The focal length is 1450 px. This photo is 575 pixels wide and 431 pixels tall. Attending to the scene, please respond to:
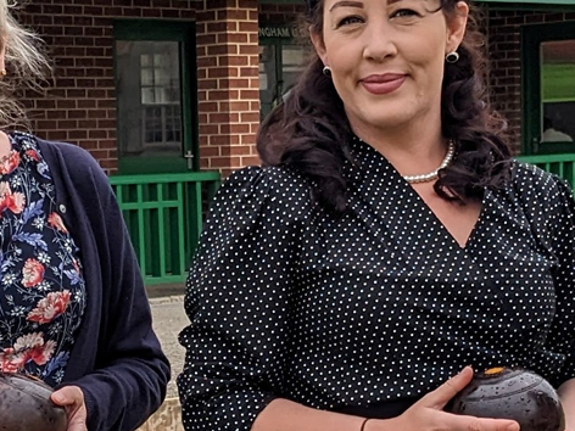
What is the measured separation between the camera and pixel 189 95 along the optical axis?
13669 mm

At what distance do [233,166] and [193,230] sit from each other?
65 cm

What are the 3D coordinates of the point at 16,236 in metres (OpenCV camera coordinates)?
(-0.50, 0.04, 2.67)

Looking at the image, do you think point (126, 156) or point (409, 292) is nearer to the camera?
point (409, 292)

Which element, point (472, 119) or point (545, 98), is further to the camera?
point (545, 98)

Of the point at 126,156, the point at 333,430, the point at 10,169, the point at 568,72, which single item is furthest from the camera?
the point at 568,72

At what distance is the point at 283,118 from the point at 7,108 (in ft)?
3.08

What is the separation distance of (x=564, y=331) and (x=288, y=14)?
38.5ft

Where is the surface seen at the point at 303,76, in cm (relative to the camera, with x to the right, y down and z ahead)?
(3, -25, 258)

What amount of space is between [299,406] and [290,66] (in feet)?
39.7

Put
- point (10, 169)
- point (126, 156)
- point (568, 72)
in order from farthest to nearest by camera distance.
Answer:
point (568, 72) → point (126, 156) → point (10, 169)

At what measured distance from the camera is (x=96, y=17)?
13000mm

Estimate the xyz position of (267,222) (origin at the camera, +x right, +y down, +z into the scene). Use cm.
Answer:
(-3, 1, 237)

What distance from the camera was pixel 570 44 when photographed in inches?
637

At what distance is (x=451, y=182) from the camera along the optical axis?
2.45 meters

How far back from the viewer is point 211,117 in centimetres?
1272

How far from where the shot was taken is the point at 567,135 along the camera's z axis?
16465mm

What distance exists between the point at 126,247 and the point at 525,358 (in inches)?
33.3

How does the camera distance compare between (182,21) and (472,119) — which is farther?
(182,21)

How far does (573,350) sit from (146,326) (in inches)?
33.3

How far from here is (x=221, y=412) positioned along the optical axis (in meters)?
2.38

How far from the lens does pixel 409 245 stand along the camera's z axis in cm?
239

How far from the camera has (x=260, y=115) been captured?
1356cm
